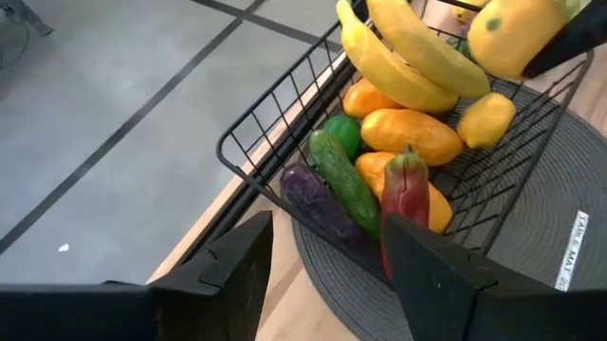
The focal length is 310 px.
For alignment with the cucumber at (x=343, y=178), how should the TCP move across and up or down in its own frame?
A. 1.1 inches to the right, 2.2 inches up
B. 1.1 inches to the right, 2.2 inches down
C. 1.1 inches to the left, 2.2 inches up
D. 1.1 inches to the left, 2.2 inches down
B.
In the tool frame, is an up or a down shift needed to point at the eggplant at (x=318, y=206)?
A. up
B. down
B.
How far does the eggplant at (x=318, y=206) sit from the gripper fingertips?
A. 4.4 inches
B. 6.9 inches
B.
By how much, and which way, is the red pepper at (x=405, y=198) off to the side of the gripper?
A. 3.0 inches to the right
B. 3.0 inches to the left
A.
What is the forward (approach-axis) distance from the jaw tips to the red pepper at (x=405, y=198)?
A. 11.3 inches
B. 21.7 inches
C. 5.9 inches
C.
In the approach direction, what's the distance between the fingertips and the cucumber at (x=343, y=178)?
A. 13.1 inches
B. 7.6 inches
B.
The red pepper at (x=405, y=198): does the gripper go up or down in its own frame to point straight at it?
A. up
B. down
B.
